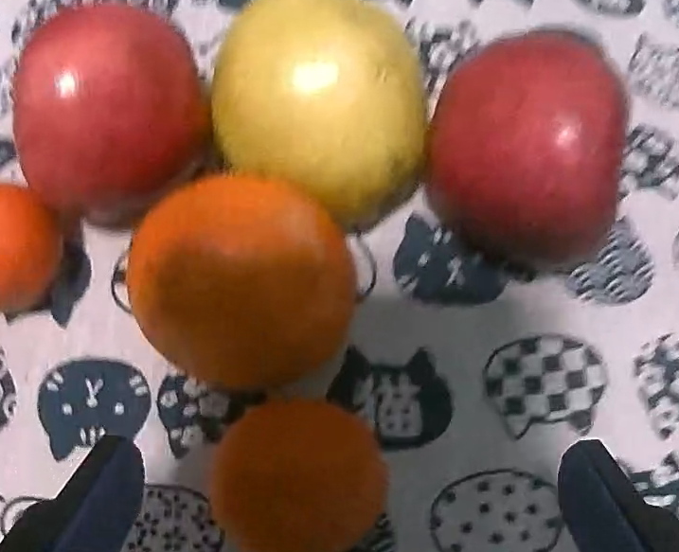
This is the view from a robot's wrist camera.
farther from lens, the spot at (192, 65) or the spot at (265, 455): The spot at (192, 65)
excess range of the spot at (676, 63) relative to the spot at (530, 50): 7 cm
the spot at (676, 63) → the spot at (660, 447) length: 17 cm
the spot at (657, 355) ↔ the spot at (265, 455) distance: 13 cm
